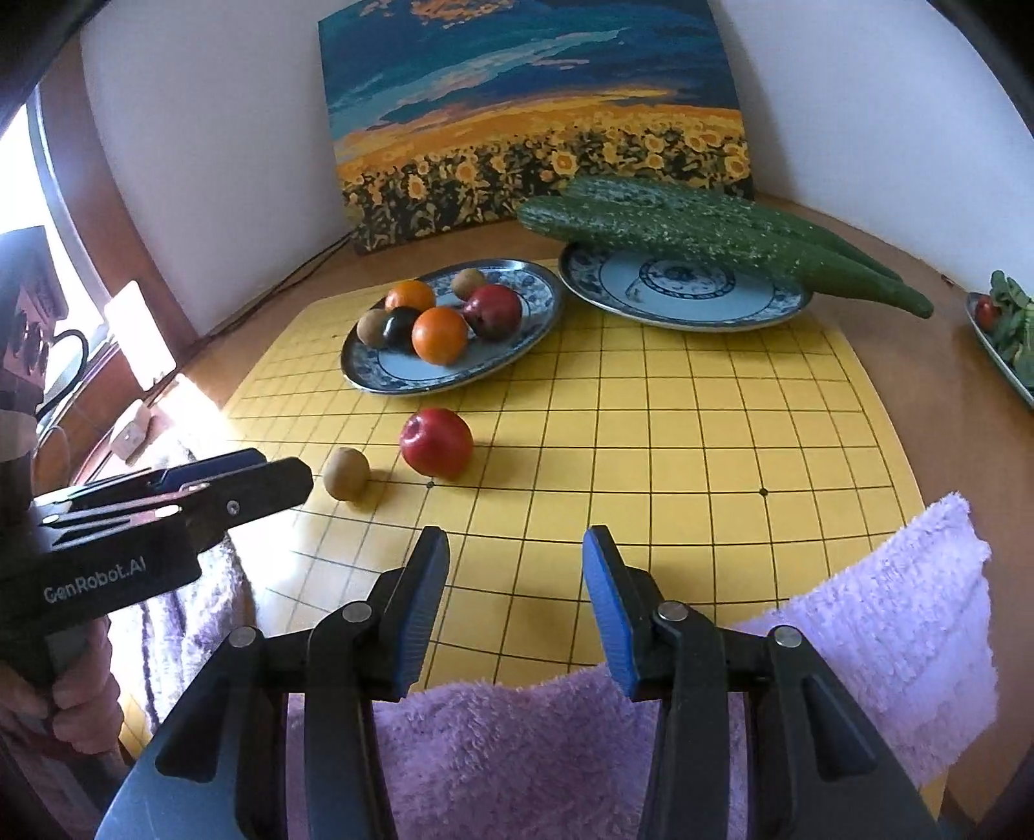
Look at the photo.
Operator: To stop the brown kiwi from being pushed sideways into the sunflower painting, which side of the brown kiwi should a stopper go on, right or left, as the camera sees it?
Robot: Right.
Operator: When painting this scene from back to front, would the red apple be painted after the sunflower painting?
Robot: Yes.
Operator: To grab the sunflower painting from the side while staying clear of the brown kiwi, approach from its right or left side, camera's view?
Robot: Right.
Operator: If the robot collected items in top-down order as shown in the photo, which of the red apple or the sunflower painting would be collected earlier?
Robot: The sunflower painting.
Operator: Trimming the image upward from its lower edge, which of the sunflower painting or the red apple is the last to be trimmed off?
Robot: The sunflower painting.
